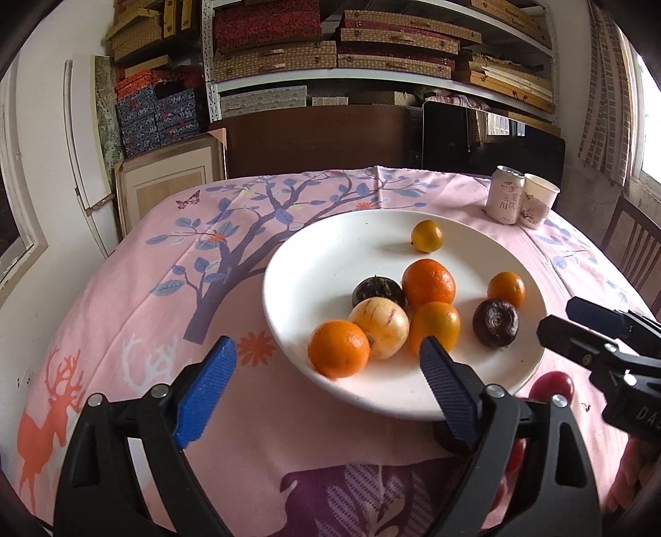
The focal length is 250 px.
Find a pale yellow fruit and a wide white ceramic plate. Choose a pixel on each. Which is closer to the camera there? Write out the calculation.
Pale yellow fruit: pixel (379, 317), depth ≈ 15.0 cm
Wide white ceramic plate: pixel (313, 274), depth ≈ 24.3 cm
Depths: 15.0 < 24.3
Answer: pale yellow fruit
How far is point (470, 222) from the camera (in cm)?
34.8
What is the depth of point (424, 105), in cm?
83.0
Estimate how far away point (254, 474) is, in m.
0.114
